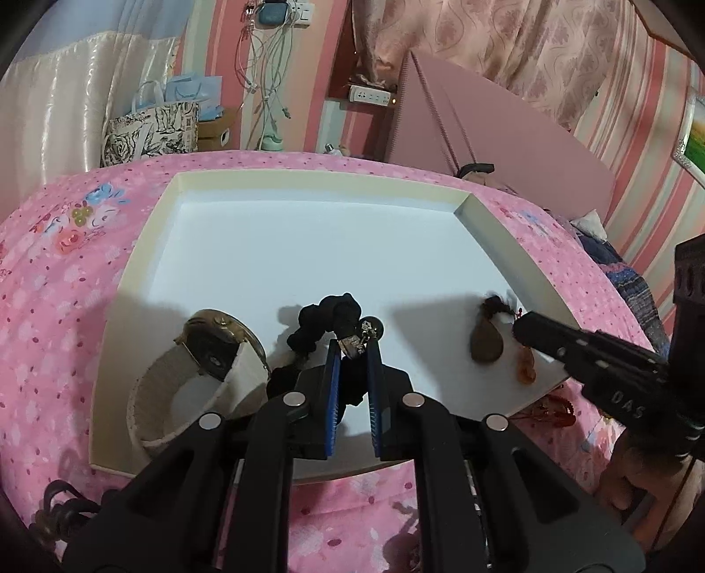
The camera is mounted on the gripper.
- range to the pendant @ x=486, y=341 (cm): 17.6
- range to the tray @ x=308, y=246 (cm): 21.3
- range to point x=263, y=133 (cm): 83.1
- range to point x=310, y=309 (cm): 14.0
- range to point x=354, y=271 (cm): 20.6
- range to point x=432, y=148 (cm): 88.0
